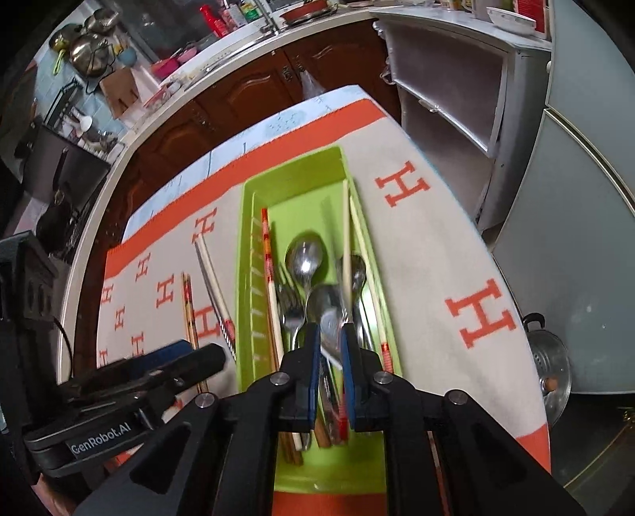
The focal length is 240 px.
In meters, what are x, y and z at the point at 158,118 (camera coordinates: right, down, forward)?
(-0.657, -0.596, 0.620)

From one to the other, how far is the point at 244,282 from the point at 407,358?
0.149 m

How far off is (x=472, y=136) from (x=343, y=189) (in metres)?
0.500

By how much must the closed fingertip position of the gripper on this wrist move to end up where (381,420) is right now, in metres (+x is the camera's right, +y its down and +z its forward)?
(0.016, 0.010, -0.064)

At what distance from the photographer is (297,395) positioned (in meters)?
0.074

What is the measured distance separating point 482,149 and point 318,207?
508mm

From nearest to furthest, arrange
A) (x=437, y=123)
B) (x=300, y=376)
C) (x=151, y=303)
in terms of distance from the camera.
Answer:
(x=300, y=376)
(x=151, y=303)
(x=437, y=123)

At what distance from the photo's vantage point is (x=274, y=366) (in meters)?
0.198

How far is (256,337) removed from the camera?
0.193 meters

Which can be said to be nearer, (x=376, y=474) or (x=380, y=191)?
(x=376, y=474)

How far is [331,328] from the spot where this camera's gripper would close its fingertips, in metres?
0.049

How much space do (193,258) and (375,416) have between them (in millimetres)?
316

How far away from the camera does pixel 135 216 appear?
1.598 feet

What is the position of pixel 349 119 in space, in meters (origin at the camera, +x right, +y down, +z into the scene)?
(0.031, -0.223, 0.304)

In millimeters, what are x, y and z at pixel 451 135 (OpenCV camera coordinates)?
(387, -432, 605)

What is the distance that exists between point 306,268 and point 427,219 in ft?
0.396

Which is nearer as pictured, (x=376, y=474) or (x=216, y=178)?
(x=376, y=474)

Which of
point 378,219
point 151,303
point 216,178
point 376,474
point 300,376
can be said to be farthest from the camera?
point 216,178

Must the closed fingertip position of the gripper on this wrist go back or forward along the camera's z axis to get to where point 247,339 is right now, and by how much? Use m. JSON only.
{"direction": "forward", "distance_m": 0.056}

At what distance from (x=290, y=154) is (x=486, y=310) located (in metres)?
0.310

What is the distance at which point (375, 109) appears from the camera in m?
0.292

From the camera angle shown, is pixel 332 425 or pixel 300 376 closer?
pixel 300 376

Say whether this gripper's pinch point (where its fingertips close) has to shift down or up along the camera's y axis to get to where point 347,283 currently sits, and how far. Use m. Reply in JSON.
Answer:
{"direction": "up", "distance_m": 0.028}

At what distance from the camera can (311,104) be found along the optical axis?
1.250 ft

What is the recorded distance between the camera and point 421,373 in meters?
0.163

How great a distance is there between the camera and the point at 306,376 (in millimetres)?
83

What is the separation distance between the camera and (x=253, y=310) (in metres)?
0.202
